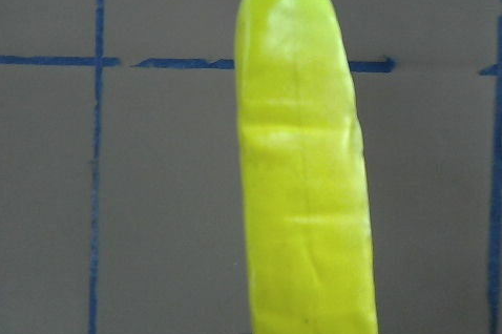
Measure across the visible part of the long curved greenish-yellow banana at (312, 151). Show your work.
Real size ≈ 3.1 cm
Edges: (241, 157), (361, 148)
Size in the image = √((361 − 241)² + (157 − 148)²) = 120 px
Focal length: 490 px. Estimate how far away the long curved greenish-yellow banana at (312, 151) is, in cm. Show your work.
Distance = focal length × real size / size in the image = 490 × 3.1 / 120 = 12.7 cm
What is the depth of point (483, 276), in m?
0.41
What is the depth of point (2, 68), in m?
0.56
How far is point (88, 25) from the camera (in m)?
0.53
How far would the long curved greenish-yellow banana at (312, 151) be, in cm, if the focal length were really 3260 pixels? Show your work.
Distance = focal length × real size / size in the image = 3260 × 3.1 / 120 = 84.2 cm
